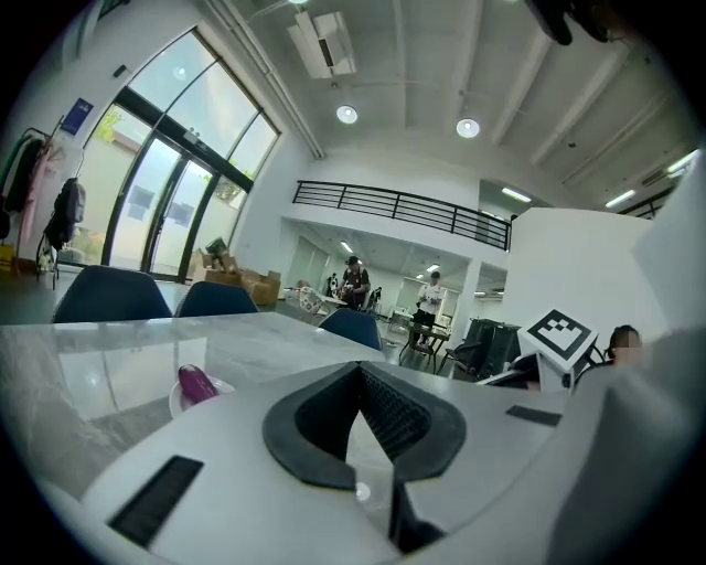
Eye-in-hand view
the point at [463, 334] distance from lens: 335 cm
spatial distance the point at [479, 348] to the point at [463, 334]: 88 cm
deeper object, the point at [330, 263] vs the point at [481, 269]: The point at [330, 263]
